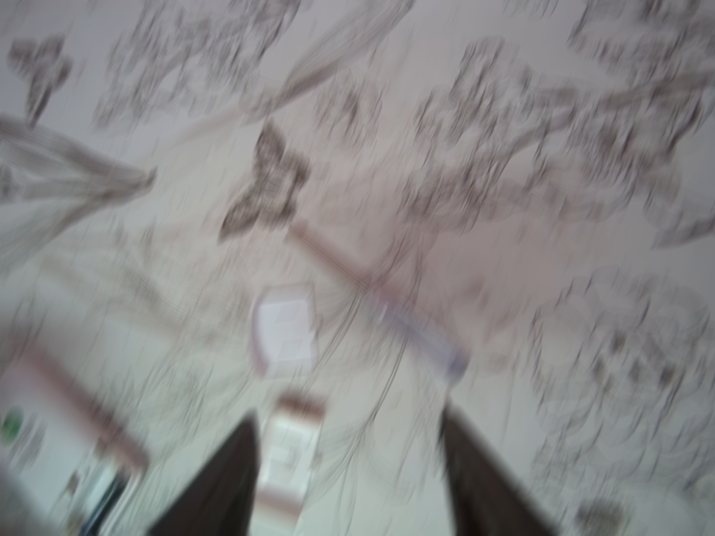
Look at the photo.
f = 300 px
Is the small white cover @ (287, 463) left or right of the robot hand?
left

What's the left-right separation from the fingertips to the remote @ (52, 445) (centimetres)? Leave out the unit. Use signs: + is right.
-19.5

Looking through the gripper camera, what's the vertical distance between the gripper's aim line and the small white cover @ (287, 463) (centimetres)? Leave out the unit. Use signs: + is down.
10.9

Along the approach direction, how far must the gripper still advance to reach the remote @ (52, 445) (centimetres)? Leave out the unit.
6.8

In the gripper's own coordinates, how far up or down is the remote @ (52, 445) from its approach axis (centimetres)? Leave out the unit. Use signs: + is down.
10.6

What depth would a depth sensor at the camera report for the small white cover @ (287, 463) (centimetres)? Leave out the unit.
19.4

